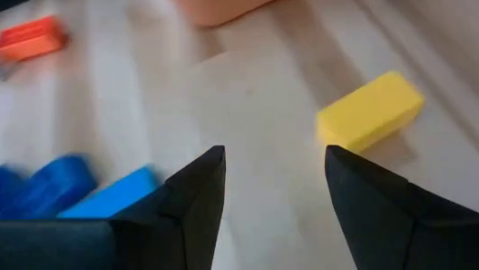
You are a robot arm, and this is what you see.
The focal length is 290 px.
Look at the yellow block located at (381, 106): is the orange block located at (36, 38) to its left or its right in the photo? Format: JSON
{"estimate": "left"}
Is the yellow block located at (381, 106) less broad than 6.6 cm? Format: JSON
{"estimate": true}
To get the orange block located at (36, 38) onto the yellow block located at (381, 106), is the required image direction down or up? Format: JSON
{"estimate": "down"}
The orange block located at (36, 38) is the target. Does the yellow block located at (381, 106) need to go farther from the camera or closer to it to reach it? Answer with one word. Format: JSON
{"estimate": "farther"}
